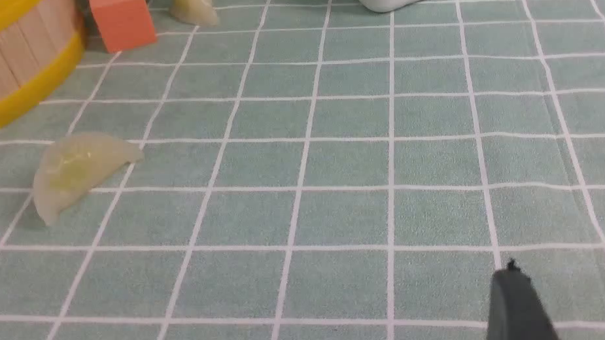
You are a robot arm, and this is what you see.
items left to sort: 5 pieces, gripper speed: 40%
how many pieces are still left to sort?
There are 5 pieces left to sort.

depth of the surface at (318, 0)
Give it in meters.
0.463

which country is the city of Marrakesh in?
Marrakesh is in Morocco.

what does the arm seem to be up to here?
Probably picking up toy food

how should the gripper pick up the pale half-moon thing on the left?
Grip it gently across its narrow middle so it doesn't get squashed.

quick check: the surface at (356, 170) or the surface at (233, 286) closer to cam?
surface at (233, 286)

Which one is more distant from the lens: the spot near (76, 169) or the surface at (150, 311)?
spot near (76, 169)

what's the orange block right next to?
It's next to the round yellow and tan object at the left edge.

